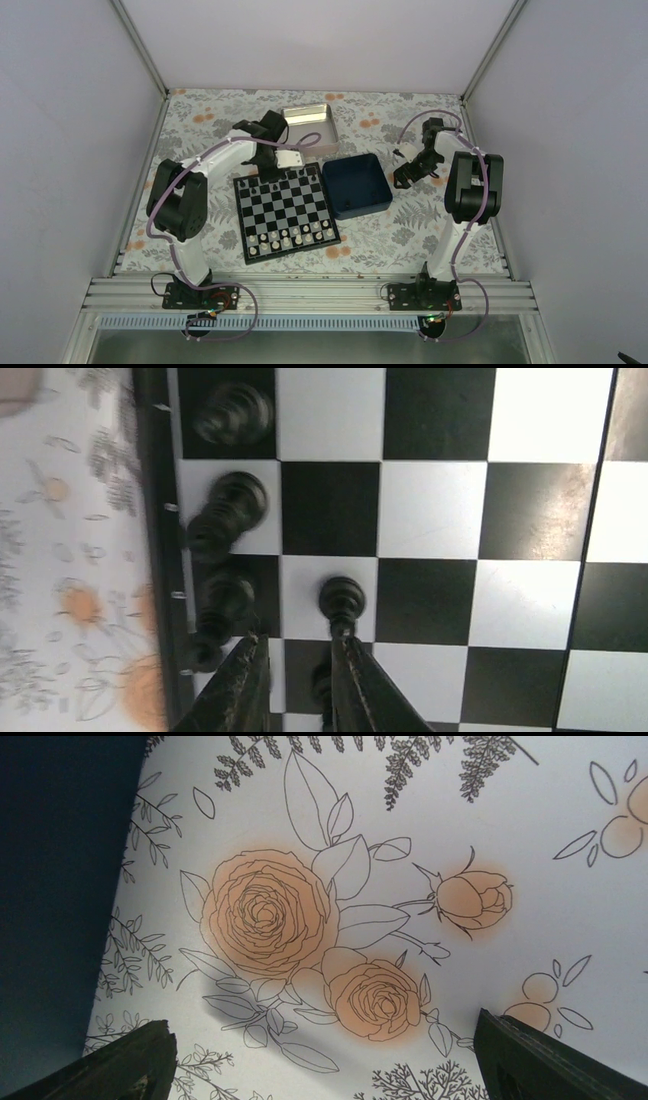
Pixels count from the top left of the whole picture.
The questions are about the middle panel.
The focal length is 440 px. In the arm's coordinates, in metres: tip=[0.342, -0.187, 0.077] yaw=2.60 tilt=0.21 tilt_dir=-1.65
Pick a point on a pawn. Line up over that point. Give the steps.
Pawn: pixel (343, 598)
Where the gripper would land: (314, 566)
Error right in the picture ≈ 0.010 m
Error up in the picture ≈ -0.009 m
Picture right, in the arm's axes = (cos(yaw), sin(yaw)) = (cos(2.60), sin(2.60)) = (-0.857, 0.516)
Picture up, in the arm's axes = (-sin(yaw), cos(yaw)) = (-0.516, -0.857)
Move = error right * picture right + error up * picture up = 0.010 * (-0.857, 0.516) + (-0.009) * (-0.516, -0.857) = (-0.004, 0.013) m
Goal = tip + move = (0.342, -0.187) + (-0.004, 0.013) = (0.338, -0.174) m
Distance to move = sqrt((-0.004)^2 + 0.013^2) = 0.014 m
Lined up before the move (within 0.02 m)? 0.014 < 0.02, so yes
